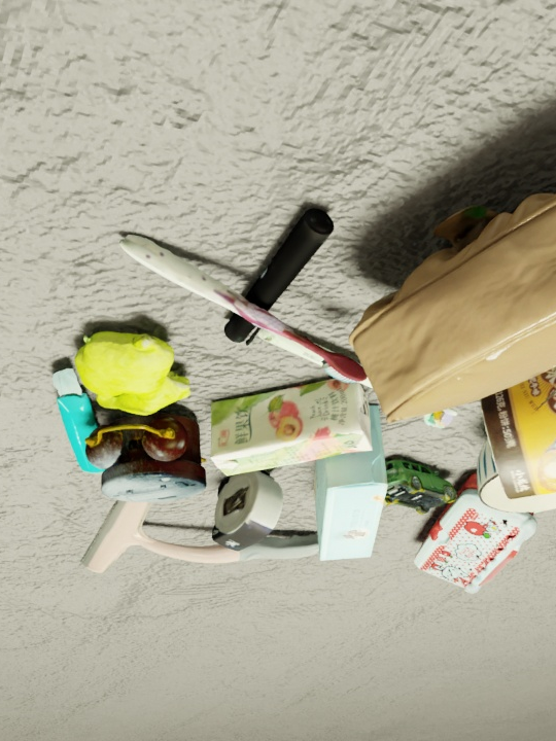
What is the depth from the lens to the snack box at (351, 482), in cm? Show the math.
Opposite edges: (369, 406), (374, 543)
True span parallel to the image plane ≈ 12.1 cm
Span in the image = √((374 − 369)² + (543 − 406)²) = 137 px
Focal length ≈ 940 px
Depth = focal length × true span ÷ span in the image = 940 × 12.1 ÷ 137 = 83.0 cm
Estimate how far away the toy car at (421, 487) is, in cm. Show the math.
Opposite edges: (386, 476), (456, 496)
True span parallel to the image plane ≈ 6.9 cm
Span in the image = √((456 − 386)² + (496 − 476)²) = 73 px
Depth = focal length × true span ÷ span in the image = 940 × 6.9 ÷ 73 = 88.8 cm
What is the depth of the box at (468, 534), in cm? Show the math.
Opposite edges: (475, 480), (414, 563)
True span parallel to the image plane ≈ 10.7 cm
Span in the image = √((475 − 414)² + (563 − 480)²) = 103 px
Depth = focal length × true span ÷ span in the image = 940 × 10.7 ÷ 103 = 97.7 cm
